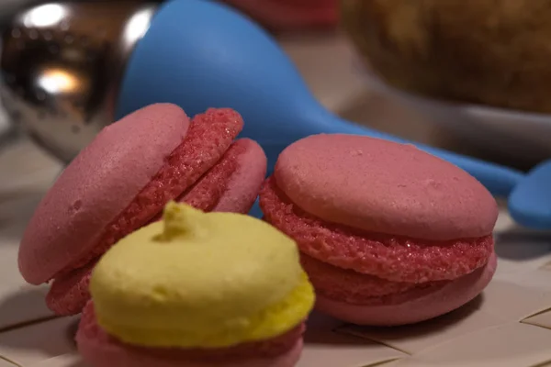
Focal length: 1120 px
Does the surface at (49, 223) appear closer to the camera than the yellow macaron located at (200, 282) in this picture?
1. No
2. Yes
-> 1
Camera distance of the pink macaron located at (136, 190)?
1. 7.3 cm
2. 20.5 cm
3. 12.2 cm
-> 2
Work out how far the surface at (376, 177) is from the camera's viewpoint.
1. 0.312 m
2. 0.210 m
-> 2
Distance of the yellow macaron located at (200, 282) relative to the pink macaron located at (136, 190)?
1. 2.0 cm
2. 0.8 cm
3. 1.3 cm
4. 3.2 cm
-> 4
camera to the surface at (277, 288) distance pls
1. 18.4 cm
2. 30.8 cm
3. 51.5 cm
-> 1
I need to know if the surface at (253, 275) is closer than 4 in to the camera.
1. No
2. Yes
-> 1
